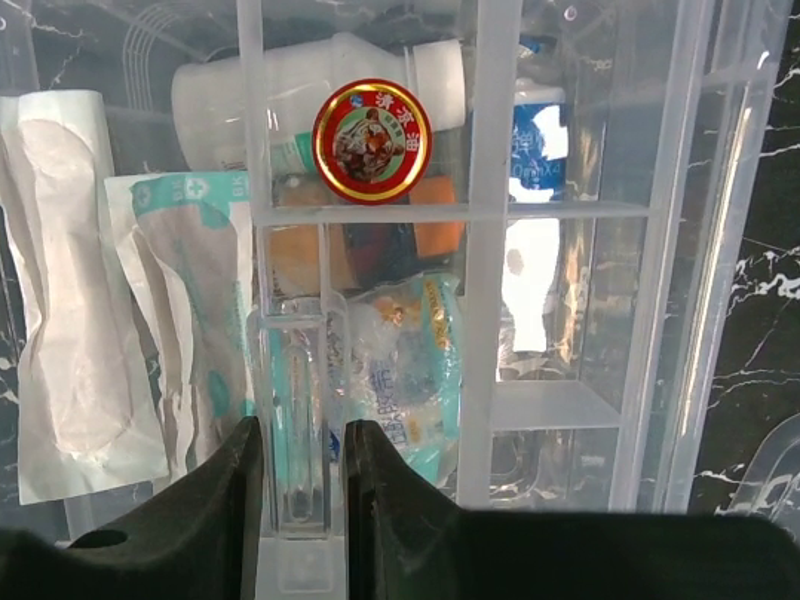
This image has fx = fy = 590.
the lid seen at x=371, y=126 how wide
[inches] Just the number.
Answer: 1.0
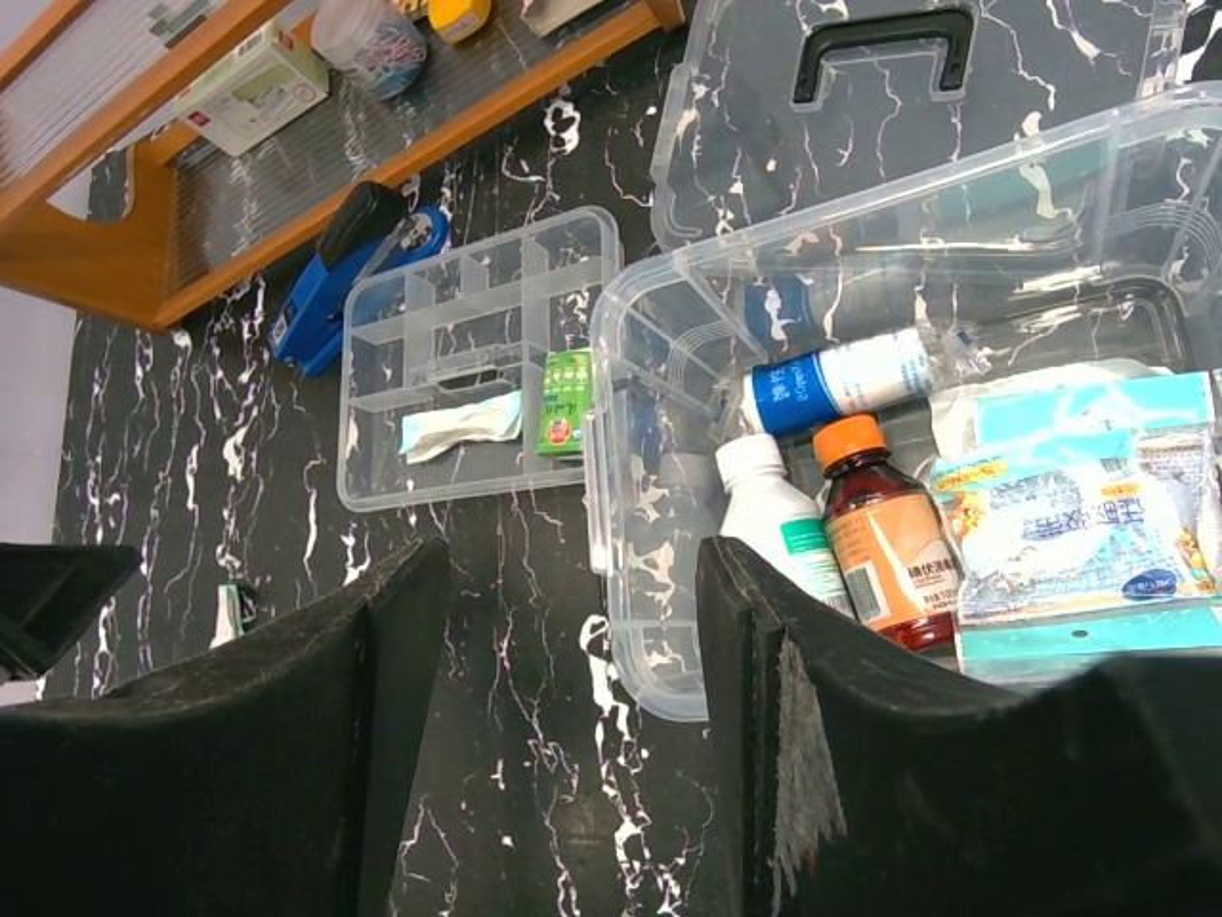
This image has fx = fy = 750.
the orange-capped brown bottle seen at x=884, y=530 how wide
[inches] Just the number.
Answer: 1.7
